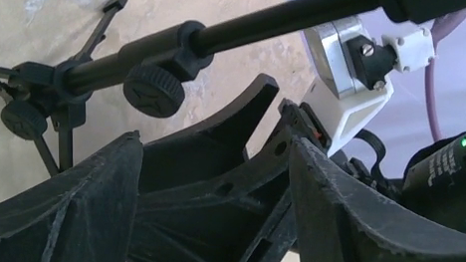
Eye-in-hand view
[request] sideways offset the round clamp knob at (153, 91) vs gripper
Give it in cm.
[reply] That's 2.4cm to the left.
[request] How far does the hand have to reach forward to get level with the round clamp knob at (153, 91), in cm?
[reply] Something like 2.4cm.
